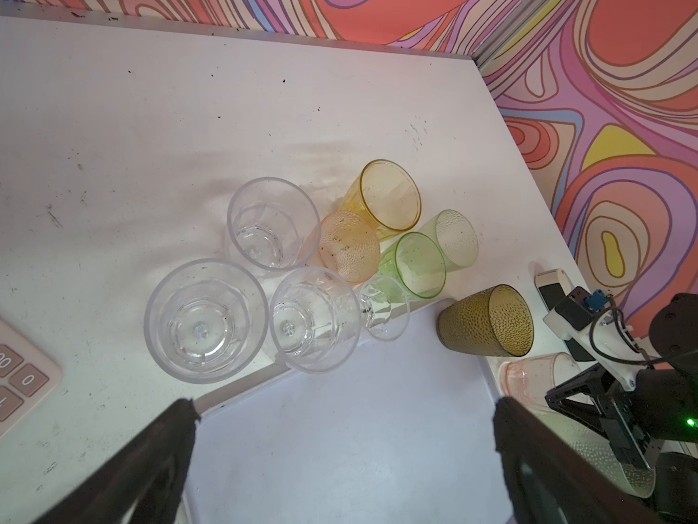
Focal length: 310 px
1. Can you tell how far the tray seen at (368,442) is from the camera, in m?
~0.338 metres
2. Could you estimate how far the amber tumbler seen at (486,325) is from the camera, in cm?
~35.0 centimetres
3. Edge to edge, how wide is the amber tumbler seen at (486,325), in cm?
~7.1 centimetres
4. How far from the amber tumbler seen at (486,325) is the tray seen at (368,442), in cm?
~17.7 centimetres
